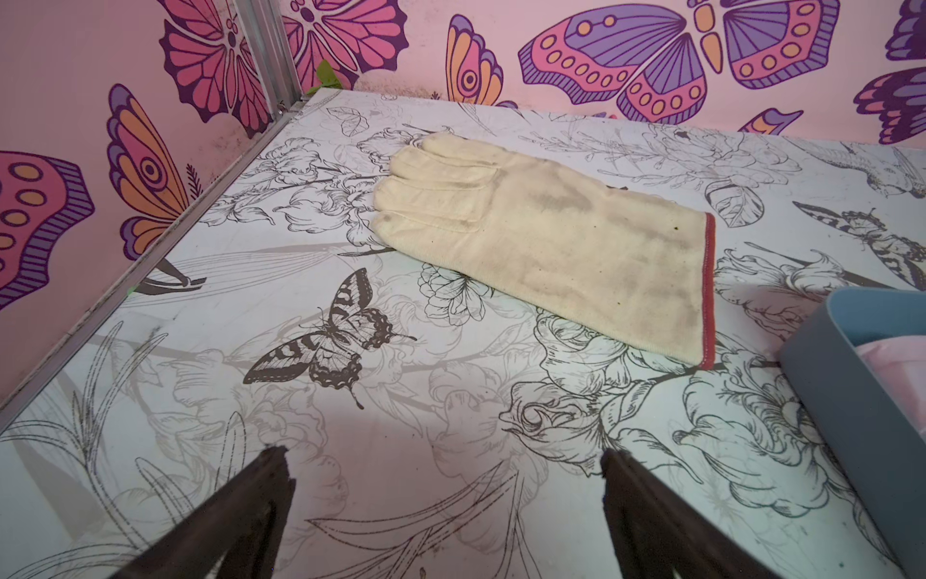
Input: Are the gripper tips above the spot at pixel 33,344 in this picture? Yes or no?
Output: No.
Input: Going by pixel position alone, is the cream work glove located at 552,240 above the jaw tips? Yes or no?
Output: Yes.
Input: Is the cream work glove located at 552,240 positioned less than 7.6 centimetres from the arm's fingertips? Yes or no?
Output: No.
